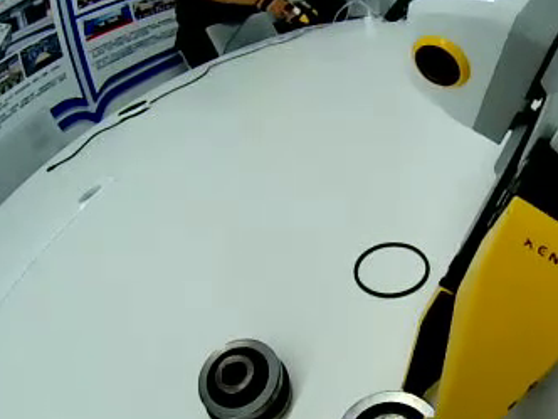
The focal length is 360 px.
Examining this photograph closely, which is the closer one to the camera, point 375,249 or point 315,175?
point 375,249

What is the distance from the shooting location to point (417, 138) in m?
0.322

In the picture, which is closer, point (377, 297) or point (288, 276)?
point (377, 297)

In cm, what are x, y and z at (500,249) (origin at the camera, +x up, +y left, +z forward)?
(-0.8, -4.7, 6.6)

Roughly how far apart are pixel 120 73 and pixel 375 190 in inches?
94.72

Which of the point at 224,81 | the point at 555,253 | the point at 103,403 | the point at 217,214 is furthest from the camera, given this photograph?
the point at 224,81

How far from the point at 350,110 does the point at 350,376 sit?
34.6 cm

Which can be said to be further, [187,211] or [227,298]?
[187,211]

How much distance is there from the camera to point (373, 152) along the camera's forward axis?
319 millimetres

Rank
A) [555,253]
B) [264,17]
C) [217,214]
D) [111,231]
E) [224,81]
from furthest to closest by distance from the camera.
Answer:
[264,17] > [224,81] > [111,231] > [217,214] > [555,253]

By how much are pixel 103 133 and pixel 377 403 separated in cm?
90.3

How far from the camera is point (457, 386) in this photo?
0.215 feet

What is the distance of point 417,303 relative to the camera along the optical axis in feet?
0.560

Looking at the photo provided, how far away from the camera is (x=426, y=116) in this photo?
0.363 metres

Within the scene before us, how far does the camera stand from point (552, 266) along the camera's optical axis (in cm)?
5.9

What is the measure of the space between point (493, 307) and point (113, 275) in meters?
0.291

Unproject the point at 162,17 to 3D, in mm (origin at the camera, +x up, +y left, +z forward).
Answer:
(1381, 936, 2241)

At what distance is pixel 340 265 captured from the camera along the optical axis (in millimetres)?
211

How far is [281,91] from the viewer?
58.2 cm

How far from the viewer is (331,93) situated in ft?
1.665

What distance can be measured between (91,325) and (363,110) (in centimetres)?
36.7

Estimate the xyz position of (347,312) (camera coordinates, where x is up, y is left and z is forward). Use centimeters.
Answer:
(-5.4, -3.5, 18.1)

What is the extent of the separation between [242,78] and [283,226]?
2.044 feet
